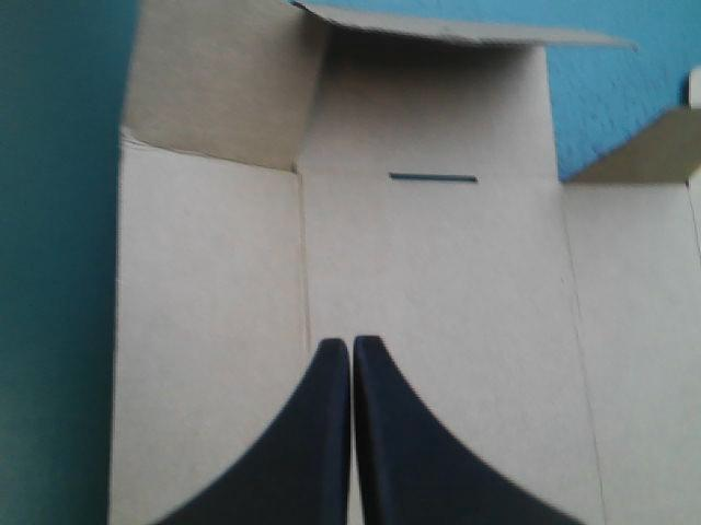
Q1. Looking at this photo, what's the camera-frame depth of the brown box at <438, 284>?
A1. 14.3 inches

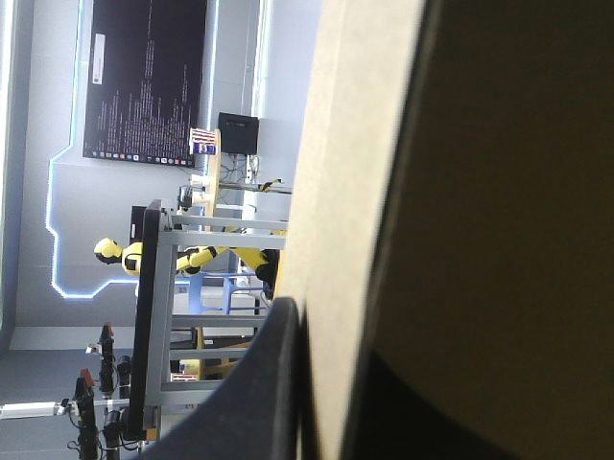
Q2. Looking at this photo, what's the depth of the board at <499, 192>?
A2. 3.1 inches

